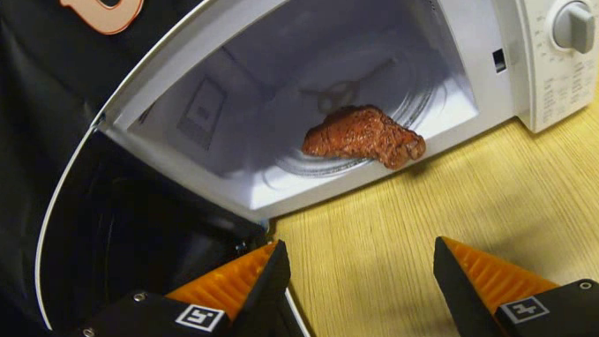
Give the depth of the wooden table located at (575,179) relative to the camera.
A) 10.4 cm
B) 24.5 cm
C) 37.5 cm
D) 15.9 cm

D

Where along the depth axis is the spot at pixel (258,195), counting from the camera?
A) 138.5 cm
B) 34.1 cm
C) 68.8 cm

B

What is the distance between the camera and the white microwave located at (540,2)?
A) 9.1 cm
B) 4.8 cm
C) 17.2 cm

A

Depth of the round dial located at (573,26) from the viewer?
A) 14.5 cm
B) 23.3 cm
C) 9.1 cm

C

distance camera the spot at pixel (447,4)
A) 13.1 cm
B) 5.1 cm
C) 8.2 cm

A

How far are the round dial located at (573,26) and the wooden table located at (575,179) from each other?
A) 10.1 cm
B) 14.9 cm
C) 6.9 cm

B

